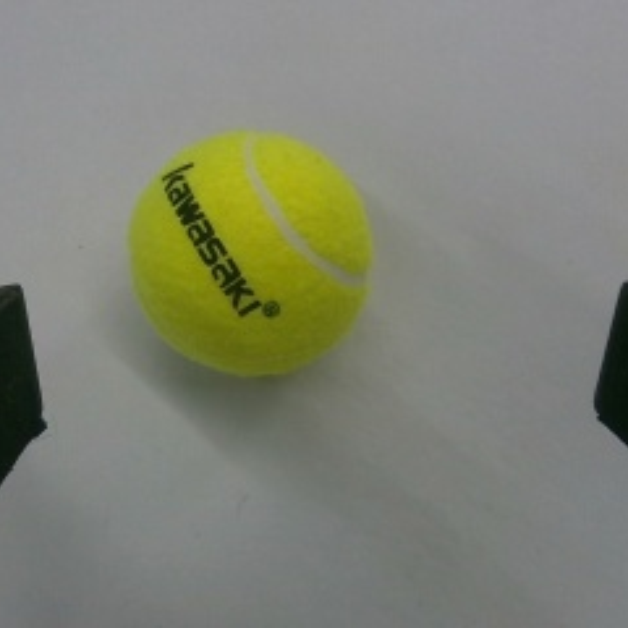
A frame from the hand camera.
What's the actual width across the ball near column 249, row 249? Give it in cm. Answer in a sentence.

To fit around the ball near column 249, row 249, the fingers should spread 6.0 centimetres.

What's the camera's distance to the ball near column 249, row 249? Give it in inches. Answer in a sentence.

The ball near column 249, row 249 appears at a camera distance of 5.0 inches.

